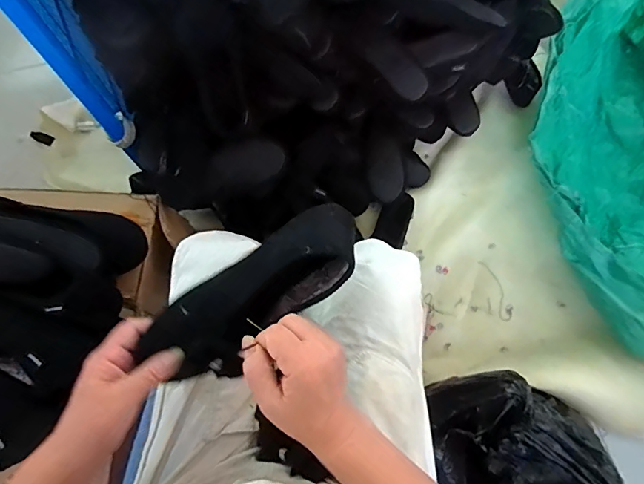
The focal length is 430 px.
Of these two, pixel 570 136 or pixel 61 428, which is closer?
pixel 61 428

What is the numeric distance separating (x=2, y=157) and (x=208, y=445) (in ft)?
3.39

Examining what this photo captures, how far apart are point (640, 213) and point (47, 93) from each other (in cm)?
150.6

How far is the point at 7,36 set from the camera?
1184 mm

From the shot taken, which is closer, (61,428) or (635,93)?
(61,428)

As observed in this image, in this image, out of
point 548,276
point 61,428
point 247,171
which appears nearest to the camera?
point 61,428

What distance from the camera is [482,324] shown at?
965 mm

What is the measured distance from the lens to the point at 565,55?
1.02 m

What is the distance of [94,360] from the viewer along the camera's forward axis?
39.7cm

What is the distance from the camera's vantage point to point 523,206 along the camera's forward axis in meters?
1.04

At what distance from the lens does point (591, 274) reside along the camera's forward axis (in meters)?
0.88

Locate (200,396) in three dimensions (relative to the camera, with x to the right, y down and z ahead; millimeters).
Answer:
(-140, 178, 500)

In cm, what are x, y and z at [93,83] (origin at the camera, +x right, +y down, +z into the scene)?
(-38.9, -26.9, 74.7)

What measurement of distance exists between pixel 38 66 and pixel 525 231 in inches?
51.88

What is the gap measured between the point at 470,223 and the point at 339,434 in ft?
2.57

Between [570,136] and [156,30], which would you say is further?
[570,136]

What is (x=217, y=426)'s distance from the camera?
1.644 feet

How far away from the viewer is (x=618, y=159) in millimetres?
1072

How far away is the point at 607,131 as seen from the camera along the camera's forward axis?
1.09 metres

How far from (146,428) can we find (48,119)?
0.94 meters

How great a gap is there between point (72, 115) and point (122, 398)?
0.94 meters

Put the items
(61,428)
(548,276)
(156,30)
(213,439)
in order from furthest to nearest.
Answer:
(548,276) > (156,30) > (213,439) > (61,428)

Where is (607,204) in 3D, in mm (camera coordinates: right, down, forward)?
(706, -92, 1026)
